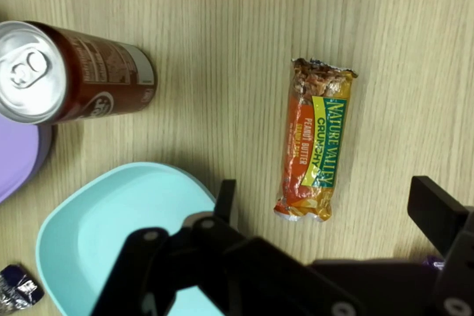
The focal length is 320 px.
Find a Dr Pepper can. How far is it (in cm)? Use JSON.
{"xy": [107, 79], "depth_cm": 19.9}
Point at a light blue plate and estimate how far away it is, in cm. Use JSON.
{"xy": [124, 210], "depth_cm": 29.5}
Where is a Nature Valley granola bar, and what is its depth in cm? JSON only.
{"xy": [315, 140], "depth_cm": 23.4}
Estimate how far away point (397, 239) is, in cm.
26.6
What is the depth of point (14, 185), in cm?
27.4
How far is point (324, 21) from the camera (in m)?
0.24
